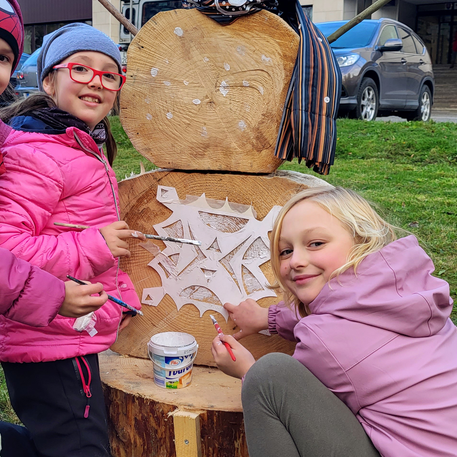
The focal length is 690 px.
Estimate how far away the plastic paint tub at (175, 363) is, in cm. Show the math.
Edges: (172, 331), (172, 388)
Real span ≈ 18.3 cm
Span in the image = 388 − 331 = 57 px
Depth = focal length × real span ÷ span in the image = 690 × 18.3 ÷ 57 = 221.5 cm
